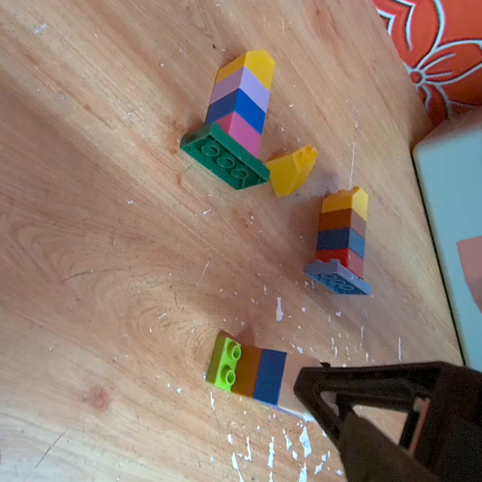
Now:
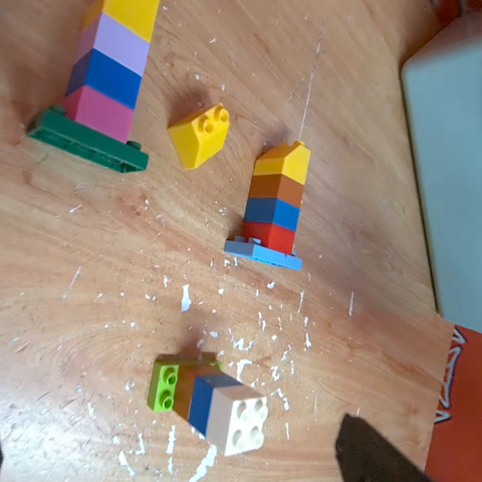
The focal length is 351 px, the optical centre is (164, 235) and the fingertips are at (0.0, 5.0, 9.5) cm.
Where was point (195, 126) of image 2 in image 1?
[294, 158]
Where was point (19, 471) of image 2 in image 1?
[158, 448]
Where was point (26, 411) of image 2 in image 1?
[166, 386]
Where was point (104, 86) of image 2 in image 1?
[245, 115]
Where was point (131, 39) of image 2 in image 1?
[259, 87]
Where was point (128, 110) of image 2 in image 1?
[258, 135]
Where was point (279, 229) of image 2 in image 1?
[353, 253]
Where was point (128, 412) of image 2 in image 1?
[239, 412]
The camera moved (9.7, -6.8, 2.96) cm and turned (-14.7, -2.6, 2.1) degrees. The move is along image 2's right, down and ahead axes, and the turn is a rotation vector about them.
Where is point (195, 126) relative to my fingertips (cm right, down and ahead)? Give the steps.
Match in image 1: (294, 158)
Lens distortion: small
With the camera's turn undone = (294, 158) rotated by (14.7, 2.6, -2.1) degrees = (322, 47)
Parallax in x = 322 − 195 = 127 px
Pixels from centre = 322 − 164 = 158 px
Depth = (focal length × move right − pixels from centre × move ahead) ÷ parallax = (351 × 9.7 − 158 × 2.96) ÷ 127 = (3404.7 − 467.68) ÷ 127 = 2937.02 ÷ 127 = 23.1 cm
Right of the camera ≈ 2.1 cm
Down from the camera ≈ -6.7 cm
Offset = (right, down, depth) − fingertips = (2.1, -6.7, 23.1) − (0.0, 5.0, 9.5) = (2.1, -11.7, 13.6) cm
If I closed now, would that point be between the fingertips? no
